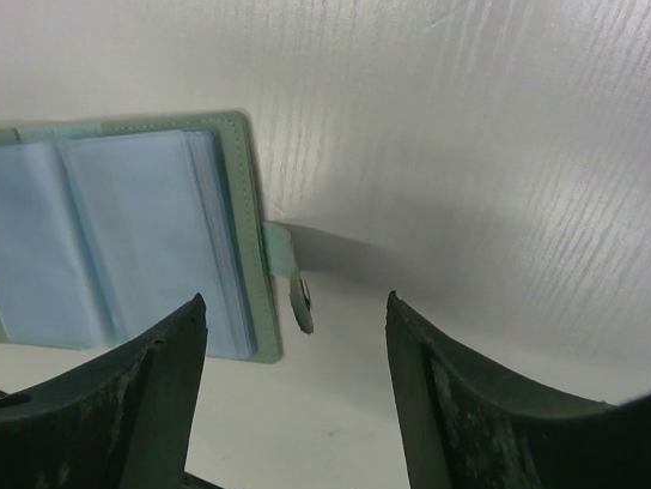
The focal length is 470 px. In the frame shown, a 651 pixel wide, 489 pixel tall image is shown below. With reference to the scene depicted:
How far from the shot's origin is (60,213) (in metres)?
0.19

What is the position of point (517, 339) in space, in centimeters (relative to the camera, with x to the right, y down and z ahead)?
(6.7, 3.3, 16.5)

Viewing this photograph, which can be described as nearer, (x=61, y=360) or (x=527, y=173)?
(x=527, y=173)

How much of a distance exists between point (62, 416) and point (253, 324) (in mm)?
128

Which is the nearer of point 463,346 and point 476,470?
point 476,470

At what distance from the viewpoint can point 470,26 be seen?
133mm

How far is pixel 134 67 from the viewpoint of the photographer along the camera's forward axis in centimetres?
16.7

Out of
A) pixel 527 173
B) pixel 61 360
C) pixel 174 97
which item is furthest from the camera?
pixel 61 360

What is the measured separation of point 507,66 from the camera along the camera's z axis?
0.440ft

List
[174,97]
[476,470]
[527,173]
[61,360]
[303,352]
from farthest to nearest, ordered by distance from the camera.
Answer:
[61,360]
[303,352]
[174,97]
[527,173]
[476,470]

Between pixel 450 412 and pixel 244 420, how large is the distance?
0.523ft

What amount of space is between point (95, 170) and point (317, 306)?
0.10m

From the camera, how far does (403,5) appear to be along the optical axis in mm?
136

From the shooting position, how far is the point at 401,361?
5.04 inches

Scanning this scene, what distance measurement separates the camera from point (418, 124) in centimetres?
14.7

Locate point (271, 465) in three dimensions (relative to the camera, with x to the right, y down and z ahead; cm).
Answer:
(-2.7, 10.8, 22.7)

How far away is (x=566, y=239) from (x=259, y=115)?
0.11 meters

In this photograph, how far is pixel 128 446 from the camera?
0.283ft

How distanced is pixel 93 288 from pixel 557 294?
18.4 cm

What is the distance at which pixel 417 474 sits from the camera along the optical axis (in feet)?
0.36

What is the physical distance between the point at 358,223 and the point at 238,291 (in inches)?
2.17

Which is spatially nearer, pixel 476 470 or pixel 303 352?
pixel 476 470

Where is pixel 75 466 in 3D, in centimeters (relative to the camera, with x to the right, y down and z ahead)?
(-3.7, 3.3, 6.8)
